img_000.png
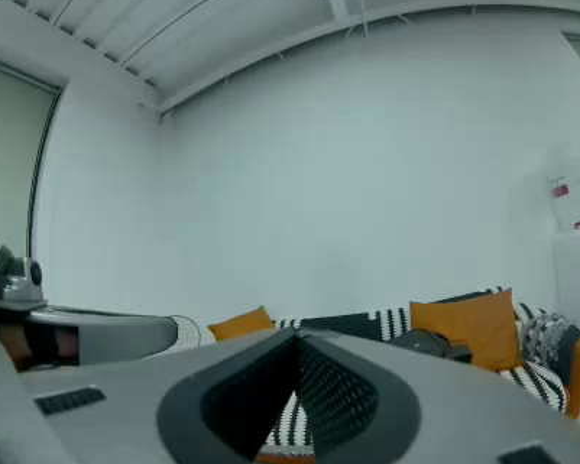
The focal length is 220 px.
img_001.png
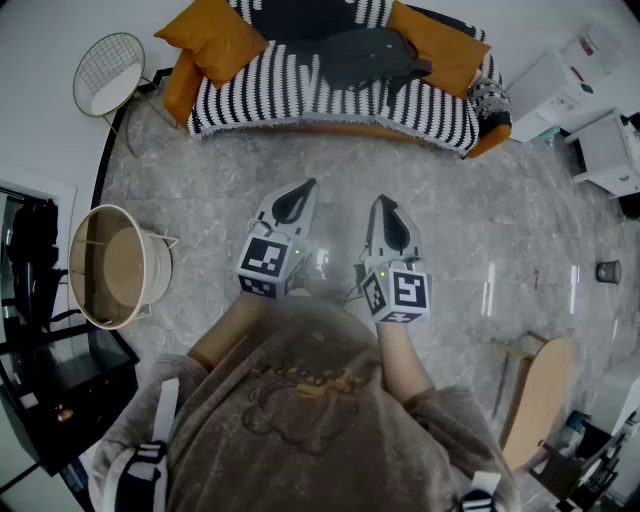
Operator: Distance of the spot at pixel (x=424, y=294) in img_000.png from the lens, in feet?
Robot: About 3.7 ft from the camera.
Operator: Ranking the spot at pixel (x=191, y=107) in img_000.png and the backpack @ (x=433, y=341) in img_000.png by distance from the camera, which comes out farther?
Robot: The more distant is the spot at pixel (x=191, y=107) in img_000.png.
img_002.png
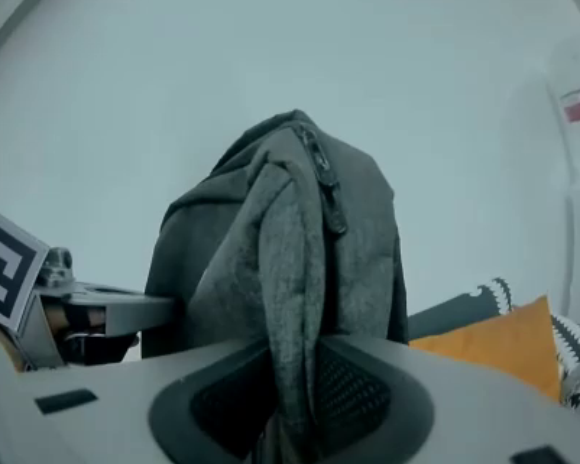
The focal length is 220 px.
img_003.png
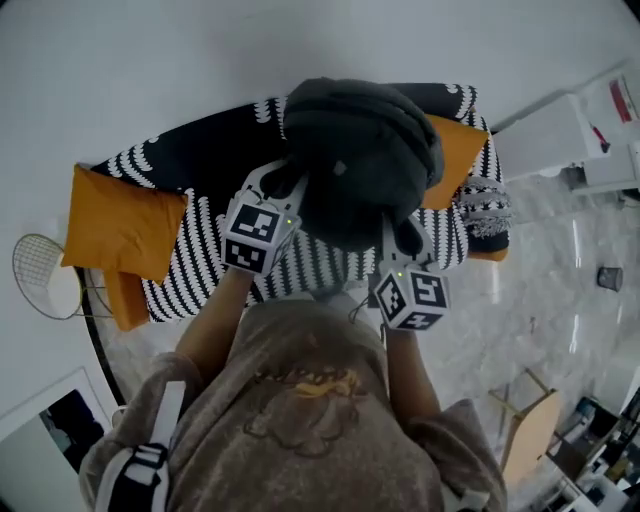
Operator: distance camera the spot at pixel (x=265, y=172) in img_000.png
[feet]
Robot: I'd estimate 5.1 ft.
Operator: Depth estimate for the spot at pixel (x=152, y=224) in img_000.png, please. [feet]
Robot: Roughly 5.8 ft from the viewpoint.
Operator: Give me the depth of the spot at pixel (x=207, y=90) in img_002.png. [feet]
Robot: Depth: 1.7 ft.
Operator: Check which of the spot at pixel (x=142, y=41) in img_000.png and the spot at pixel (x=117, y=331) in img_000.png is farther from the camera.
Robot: The spot at pixel (x=142, y=41) in img_000.png lies farther out.
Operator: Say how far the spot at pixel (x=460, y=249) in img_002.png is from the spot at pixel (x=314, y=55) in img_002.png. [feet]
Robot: It's about 2.2 ft.
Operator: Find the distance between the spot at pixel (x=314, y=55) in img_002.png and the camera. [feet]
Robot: It's about 1.6 ft away.
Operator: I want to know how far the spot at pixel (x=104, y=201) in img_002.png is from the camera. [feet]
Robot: Maybe 1.9 ft.
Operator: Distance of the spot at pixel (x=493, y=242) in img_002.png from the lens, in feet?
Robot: Looks like 1.7 ft.
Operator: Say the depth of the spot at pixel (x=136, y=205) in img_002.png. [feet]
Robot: Looks like 1.9 ft.
